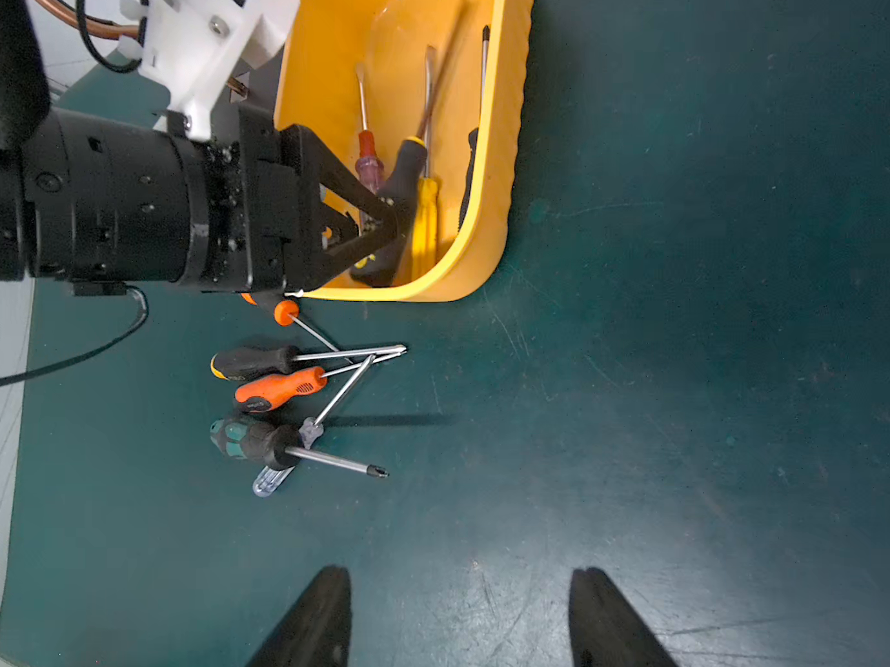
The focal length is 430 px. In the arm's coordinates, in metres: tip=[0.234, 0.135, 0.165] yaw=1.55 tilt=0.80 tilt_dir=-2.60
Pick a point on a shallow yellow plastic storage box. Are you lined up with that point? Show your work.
Shallow yellow plastic storage box: pixel (370, 16)
Going straight down, the gripper lands at: (587, 505)
Gap right in the picture ≈ -0.141 m
Gap up in the picture ≈ 0.333 m
Picture right, in the arm's axes = (cos(yaw), sin(yaw)) = (cos(1.55), sin(1.55)) = (0.021, 1.000)
Picture up, in the arm's axes = (-sin(yaw), cos(yaw)) = (-1.000, 0.021)
Move = gap right * picture right + gap up * picture up = -0.141 * (0.021, 1.000) + 0.333 * (-1.000, 0.021) = (-0.336, -0.134) m
New position = tip + move = (0.234, 0.135) + (-0.336, -0.134) = (-0.102, 0.001) m
Length of the move = sqrt((-0.336)^2 + (-0.134)^2) = 0.362 m
Lined up (within 0.02 m)? 0.362 >= 0.02, so no
